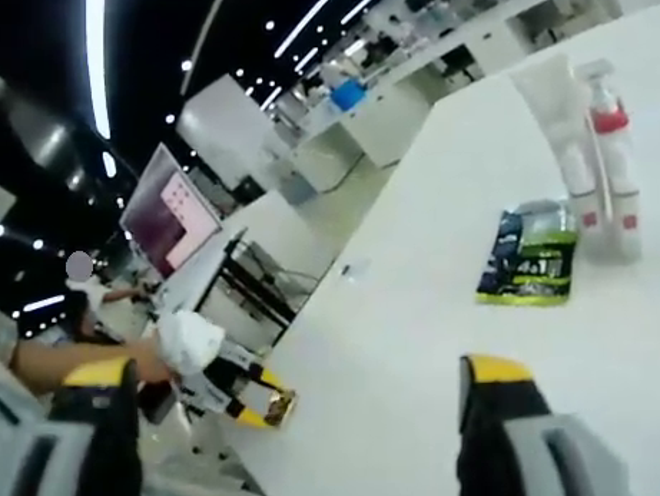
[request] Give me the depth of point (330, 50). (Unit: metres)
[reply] Approximately 4.68 m.
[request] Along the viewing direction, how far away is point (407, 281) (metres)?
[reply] Approximately 0.42 m.
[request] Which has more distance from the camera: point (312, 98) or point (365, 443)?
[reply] Point (312, 98).
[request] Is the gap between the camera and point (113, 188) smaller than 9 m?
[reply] Yes.
